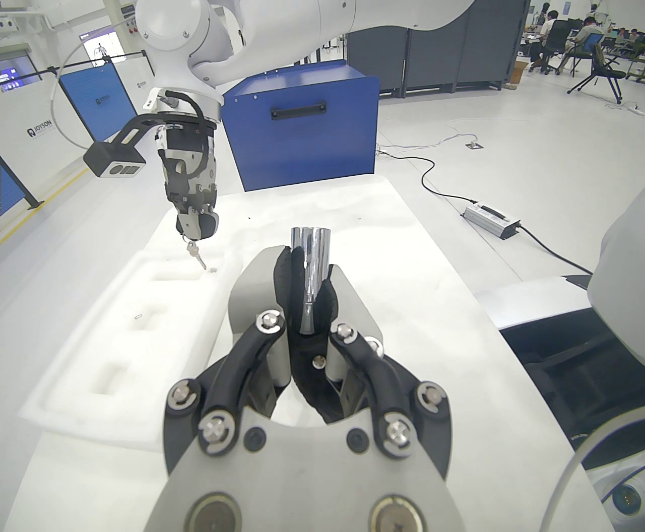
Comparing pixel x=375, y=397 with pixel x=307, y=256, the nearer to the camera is pixel x=375, y=397.
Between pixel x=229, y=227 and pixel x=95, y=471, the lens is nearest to pixel x=95, y=471.
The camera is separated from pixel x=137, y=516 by 20.5 centimetres.
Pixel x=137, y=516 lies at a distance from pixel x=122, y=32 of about 690.3 centimetres.
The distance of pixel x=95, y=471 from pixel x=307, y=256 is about 34.4 centimetres.
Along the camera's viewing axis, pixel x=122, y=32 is 400.7 centimetres out.
